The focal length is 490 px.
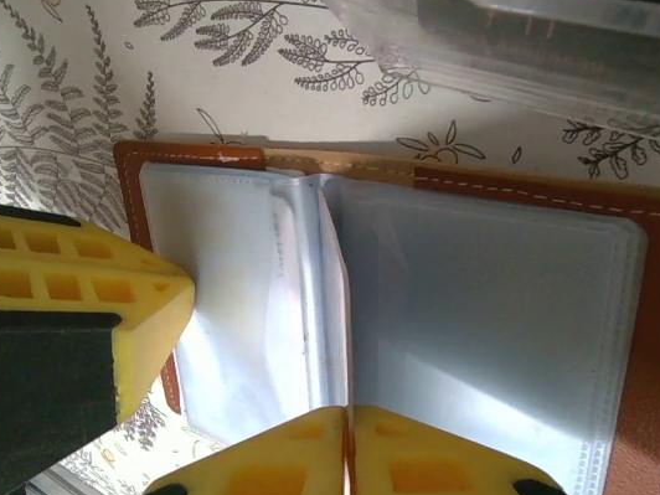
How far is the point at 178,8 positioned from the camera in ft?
0.41

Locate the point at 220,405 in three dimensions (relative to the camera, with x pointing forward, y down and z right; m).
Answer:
(0.173, 0.056, -0.039)

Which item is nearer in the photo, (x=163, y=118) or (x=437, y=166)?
(x=437, y=166)

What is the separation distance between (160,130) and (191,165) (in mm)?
17

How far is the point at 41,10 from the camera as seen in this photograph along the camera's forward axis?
0.15m

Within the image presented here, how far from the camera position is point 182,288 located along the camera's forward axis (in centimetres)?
14.2

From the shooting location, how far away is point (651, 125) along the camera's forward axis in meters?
0.09

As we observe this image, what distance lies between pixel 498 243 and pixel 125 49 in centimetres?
11.7

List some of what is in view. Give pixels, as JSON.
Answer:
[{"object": "clear plastic tray", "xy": [525, 14]}]

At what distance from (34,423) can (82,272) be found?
0.119 feet

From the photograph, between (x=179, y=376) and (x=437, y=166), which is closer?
(x=437, y=166)

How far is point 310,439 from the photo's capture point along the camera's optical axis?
0.250ft

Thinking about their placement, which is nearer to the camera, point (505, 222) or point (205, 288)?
point (505, 222)

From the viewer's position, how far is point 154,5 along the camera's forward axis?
13.0 cm

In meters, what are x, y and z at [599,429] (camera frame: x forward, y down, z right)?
(0.106, 0.041, 0.060)

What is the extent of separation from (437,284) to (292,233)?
0.04 metres

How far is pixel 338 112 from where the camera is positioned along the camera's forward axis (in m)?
0.11

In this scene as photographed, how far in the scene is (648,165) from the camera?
0.287ft
